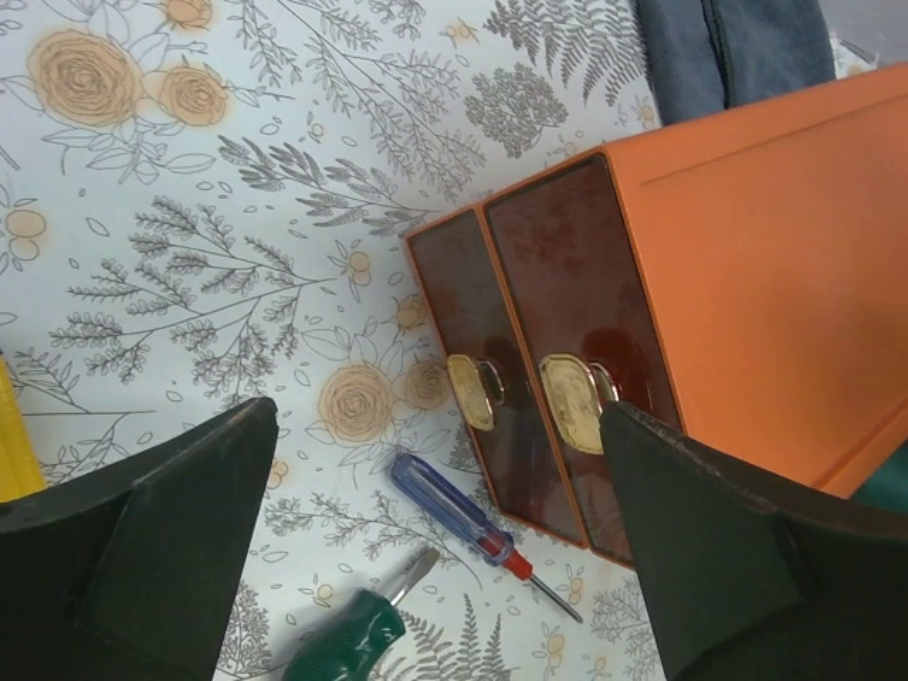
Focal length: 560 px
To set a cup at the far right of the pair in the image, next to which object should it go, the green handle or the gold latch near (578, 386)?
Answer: The gold latch
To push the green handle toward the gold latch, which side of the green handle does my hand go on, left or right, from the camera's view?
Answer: Left
